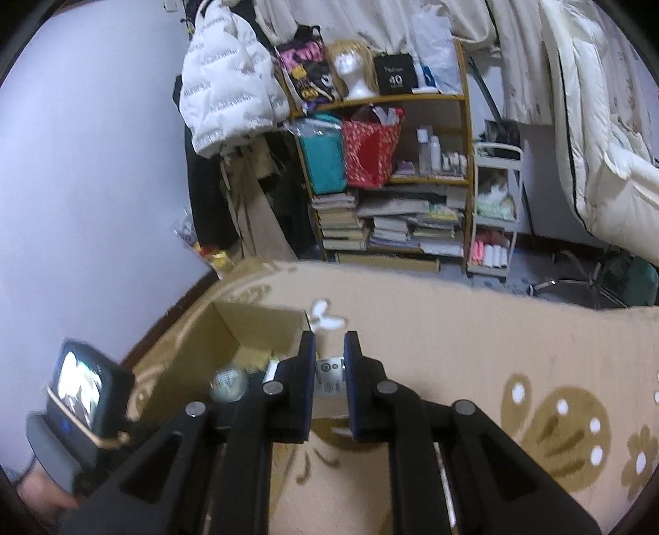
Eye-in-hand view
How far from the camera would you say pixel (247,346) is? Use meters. 0.378 meters
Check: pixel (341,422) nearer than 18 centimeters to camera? no
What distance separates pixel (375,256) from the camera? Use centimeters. 117.1 centimeters
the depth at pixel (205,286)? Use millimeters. 1321 millimeters
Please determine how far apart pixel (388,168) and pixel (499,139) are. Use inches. 17.4 inches
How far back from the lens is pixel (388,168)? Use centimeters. 87.0 centimeters
